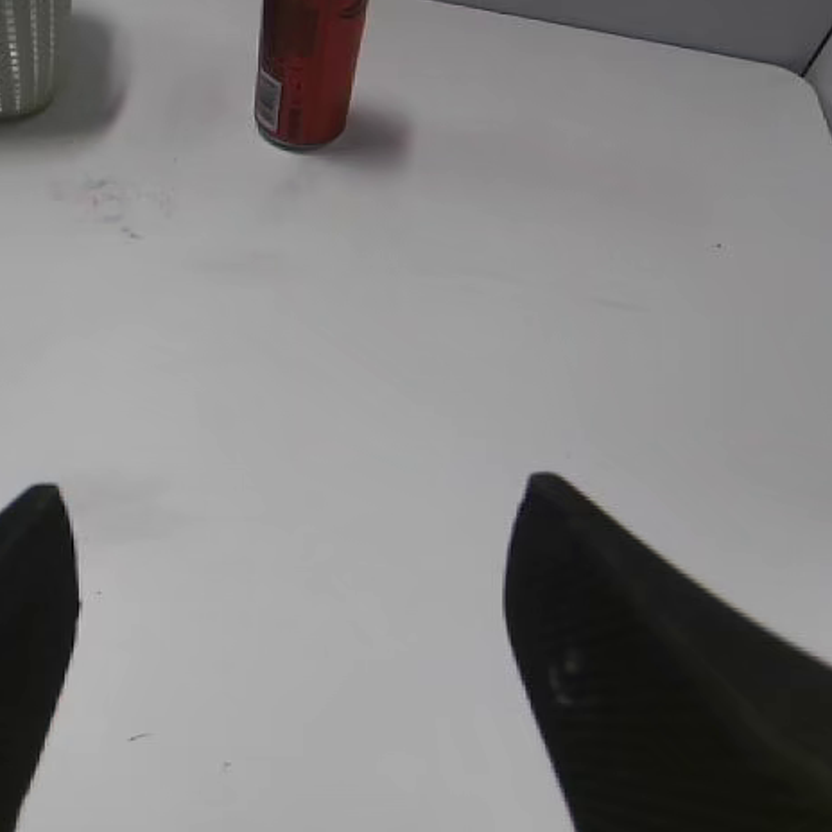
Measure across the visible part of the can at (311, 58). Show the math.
Actual size ≈ 5.2 cm
Opposite edges: (259, 55), (356, 62)
Size in pixels = sqrt((356 - 259)^2 + (62 - 55)^2) = 97 px
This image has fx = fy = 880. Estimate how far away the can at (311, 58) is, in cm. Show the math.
Depth = focal length * actual size / size in pixels = 880 * 5.2 / 97 = 47.2 cm
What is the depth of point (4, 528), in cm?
10.3
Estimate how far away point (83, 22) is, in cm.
56.4
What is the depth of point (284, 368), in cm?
40.6
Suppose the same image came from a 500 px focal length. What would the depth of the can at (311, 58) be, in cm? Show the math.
Depth = focal length * actual size / size in pixels = 500 * 5.2 / 97 = 26.8 cm
